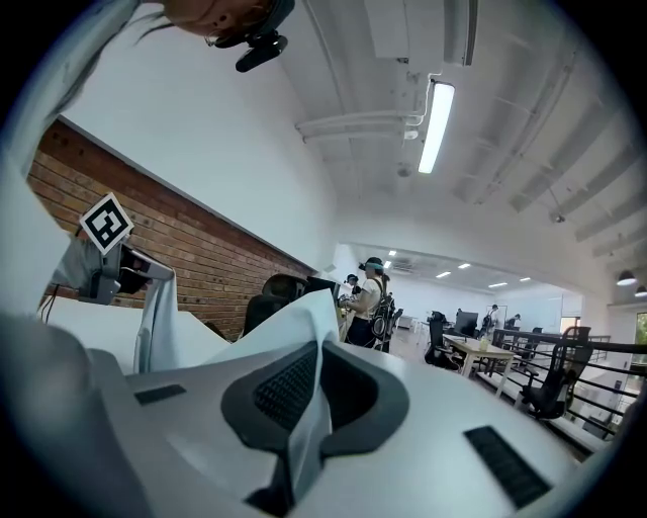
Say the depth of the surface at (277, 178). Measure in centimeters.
133.7
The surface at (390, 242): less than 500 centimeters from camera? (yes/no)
yes
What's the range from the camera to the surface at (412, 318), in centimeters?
414.4
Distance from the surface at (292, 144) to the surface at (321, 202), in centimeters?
108.4
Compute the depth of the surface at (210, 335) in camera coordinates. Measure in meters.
0.608
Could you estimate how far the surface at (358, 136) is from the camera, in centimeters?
138.4
